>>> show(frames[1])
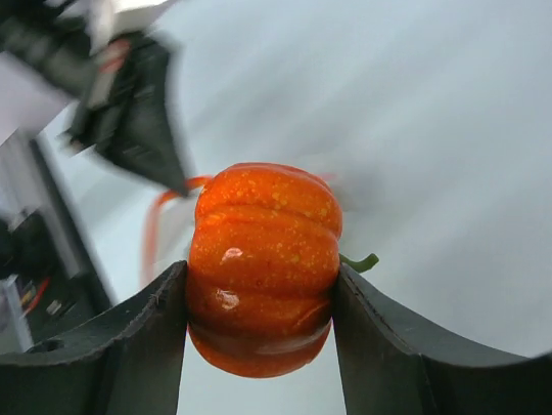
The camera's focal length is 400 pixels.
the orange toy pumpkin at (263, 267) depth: 5 inches
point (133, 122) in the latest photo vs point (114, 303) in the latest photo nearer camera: Point (133, 122) in the latest photo
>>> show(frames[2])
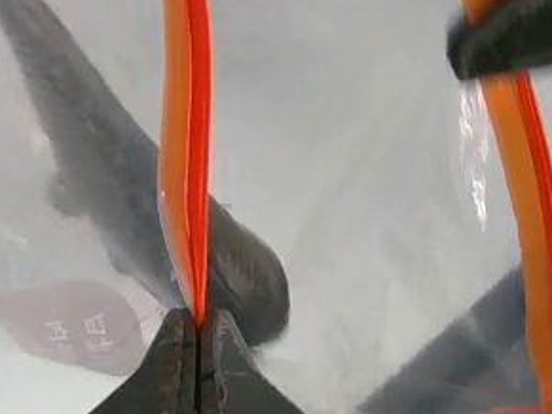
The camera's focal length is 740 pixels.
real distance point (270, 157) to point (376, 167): 3 inches
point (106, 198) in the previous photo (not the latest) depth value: 26 inches
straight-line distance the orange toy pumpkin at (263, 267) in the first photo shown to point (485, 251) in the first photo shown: 15 inches
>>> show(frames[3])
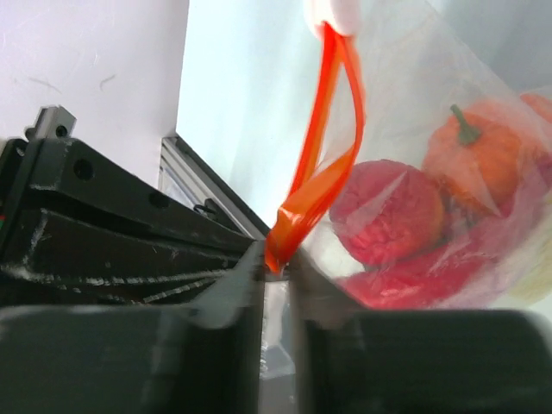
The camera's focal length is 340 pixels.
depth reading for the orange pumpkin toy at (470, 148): 9 inches
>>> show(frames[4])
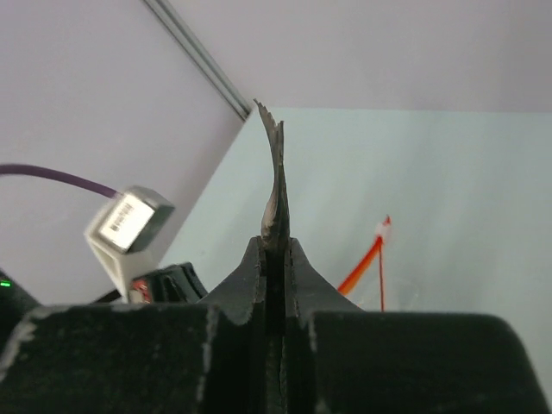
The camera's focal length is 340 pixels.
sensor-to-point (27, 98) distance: 21 inches
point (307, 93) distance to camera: 27 inches
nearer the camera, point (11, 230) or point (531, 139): Point (531, 139)
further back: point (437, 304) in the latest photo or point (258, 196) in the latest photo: Point (258, 196) in the latest photo
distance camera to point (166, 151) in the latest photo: 28 inches
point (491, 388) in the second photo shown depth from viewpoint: 20 inches
